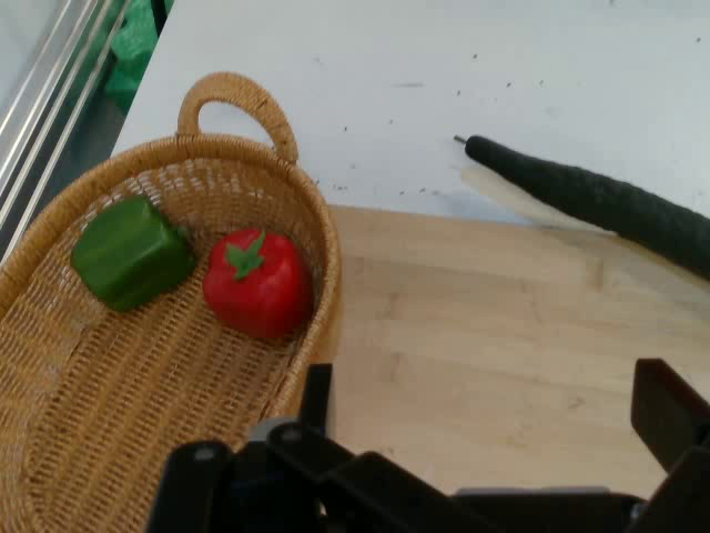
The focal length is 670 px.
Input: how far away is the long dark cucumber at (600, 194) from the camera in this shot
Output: About 47.9 centimetres.
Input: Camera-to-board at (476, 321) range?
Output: About 49.4 centimetres.
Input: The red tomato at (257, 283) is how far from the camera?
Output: About 47.2 centimetres.
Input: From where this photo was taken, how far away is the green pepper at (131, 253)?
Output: About 51.0 centimetres.
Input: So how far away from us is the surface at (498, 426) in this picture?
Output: About 45.7 centimetres.
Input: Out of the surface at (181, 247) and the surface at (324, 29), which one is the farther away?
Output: The surface at (324, 29).
